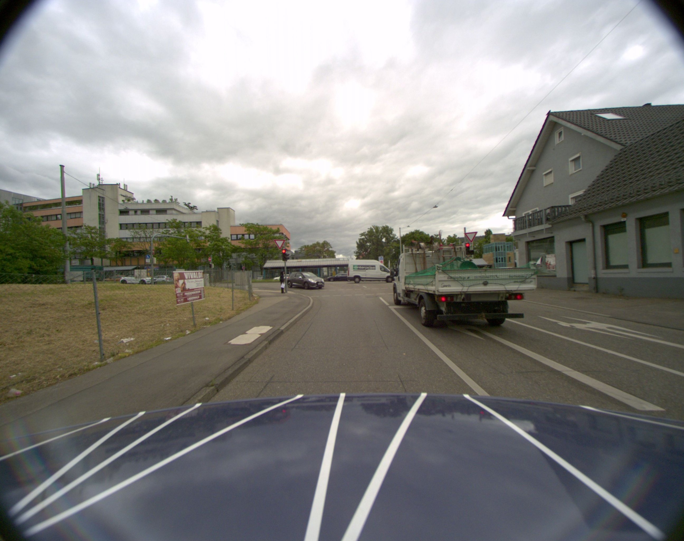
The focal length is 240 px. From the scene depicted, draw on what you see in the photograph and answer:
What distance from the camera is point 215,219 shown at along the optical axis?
209ft

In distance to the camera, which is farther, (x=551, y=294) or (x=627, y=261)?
(x=551, y=294)

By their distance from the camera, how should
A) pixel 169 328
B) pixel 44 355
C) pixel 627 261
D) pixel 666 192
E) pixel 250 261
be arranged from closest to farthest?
pixel 44 355 → pixel 169 328 → pixel 666 192 → pixel 627 261 → pixel 250 261

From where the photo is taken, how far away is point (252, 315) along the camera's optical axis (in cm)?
884

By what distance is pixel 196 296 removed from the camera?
6797mm

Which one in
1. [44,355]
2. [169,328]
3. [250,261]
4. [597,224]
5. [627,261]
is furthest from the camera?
[250,261]

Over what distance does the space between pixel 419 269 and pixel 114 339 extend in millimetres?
8601

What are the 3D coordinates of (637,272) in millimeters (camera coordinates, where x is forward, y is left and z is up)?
(9001, -11034, 14)

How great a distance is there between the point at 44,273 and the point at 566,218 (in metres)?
36.8

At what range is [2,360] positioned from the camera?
166 inches

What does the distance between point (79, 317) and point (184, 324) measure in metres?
2.76

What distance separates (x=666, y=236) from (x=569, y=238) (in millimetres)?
3469

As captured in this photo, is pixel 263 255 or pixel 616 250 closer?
pixel 616 250

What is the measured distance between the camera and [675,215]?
7.86 m

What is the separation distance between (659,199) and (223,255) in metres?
58.2

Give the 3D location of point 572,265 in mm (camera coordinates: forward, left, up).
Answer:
(11904, -11347, 364)

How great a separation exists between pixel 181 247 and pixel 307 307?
34.3m

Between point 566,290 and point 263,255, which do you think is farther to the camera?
point 263,255

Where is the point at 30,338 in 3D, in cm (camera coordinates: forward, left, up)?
(516, 672, -140)

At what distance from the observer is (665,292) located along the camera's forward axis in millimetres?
8200

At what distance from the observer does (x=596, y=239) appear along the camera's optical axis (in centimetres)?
1041

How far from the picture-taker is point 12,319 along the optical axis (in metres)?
6.02

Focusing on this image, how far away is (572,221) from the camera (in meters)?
11.1
